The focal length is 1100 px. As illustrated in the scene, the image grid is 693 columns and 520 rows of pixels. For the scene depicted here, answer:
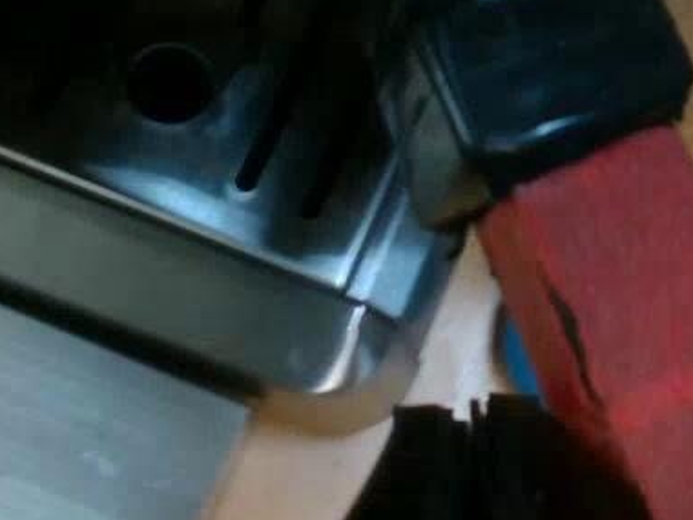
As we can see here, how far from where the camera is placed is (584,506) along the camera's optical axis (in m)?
0.091

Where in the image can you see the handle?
(684, 382)

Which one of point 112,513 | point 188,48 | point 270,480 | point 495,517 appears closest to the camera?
point 495,517

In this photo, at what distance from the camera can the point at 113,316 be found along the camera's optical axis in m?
0.246

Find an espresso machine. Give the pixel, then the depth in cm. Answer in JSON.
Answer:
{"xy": [110, 272], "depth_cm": 24.6}

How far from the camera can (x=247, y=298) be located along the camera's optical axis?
0.807 feet

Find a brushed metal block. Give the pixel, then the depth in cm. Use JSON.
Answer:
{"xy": [0, 436], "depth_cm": 23.8}

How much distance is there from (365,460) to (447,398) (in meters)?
0.028

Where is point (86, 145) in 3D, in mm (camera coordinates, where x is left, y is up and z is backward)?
(57, 25, -249)

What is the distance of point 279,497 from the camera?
0.290m

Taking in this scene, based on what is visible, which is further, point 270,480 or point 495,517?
point 270,480

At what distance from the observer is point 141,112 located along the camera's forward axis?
252 millimetres

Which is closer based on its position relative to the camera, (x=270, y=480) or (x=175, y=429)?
(x=175, y=429)

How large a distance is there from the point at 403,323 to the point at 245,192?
0.046 m

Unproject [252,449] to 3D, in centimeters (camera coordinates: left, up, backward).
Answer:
(2.4, -5.0, -29.2)

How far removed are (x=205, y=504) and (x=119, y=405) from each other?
28mm

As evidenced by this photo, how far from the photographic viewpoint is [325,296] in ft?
0.806

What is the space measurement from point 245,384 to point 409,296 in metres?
0.042

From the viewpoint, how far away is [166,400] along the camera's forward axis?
0.243 meters

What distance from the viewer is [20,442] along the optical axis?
238 millimetres
